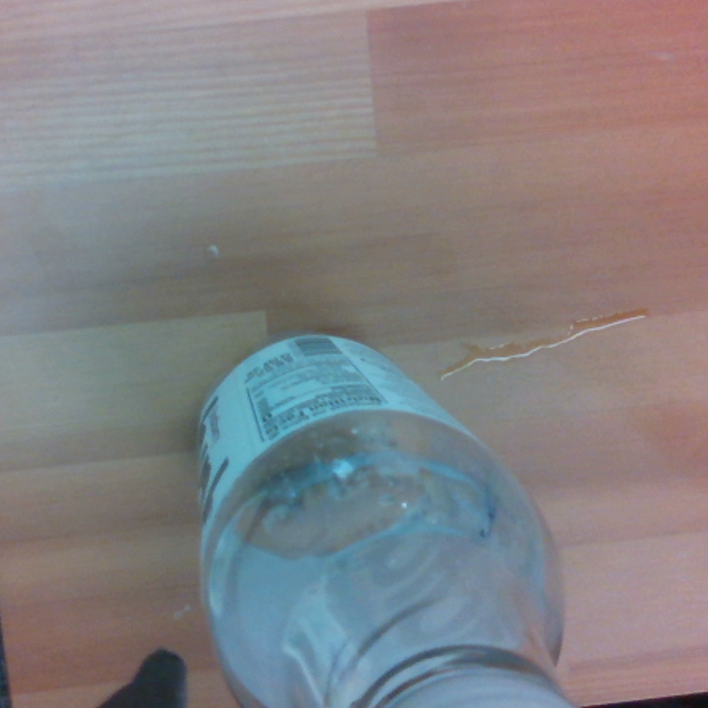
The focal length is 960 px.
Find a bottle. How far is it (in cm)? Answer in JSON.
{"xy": [378, 561], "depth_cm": 14.4}
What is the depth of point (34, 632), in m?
0.31
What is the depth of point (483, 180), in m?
0.30
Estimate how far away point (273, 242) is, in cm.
29.8
